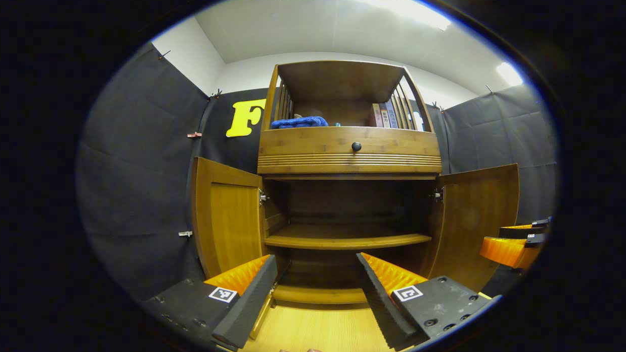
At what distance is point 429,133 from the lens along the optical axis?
0.40 meters

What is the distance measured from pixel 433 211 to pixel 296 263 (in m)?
0.74

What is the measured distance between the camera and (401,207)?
731mm

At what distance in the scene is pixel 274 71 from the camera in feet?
1.82

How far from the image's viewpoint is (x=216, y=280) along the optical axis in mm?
76

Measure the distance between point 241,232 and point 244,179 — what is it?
0.442 ft

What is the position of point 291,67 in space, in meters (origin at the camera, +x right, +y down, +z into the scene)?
(-0.102, -0.579, 0.587)

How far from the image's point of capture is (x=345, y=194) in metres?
0.79

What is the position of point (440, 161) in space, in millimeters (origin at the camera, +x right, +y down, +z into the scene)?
(397, -56, 384)

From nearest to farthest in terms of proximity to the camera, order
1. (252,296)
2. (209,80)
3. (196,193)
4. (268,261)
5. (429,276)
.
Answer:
(252,296) → (268,261) → (196,193) → (429,276) → (209,80)

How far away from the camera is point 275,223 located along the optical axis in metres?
0.57

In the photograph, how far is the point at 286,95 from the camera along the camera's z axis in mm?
744

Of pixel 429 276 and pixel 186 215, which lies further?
pixel 186 215

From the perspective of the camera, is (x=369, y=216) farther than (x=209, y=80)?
No

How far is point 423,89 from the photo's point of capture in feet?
3.63

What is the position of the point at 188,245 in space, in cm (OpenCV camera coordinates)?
(-81.2, 50.2, 71.7)

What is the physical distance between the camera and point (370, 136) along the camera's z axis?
0.43 meters

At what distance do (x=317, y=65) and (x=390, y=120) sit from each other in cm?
45.2

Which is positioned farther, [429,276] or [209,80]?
[209,80]

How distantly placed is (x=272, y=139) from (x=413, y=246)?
26.75 inches

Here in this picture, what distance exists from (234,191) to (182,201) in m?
0.81

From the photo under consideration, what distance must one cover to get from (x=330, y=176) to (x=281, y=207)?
1.127 feet

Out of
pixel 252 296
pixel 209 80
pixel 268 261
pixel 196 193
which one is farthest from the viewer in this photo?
pixel 209 80
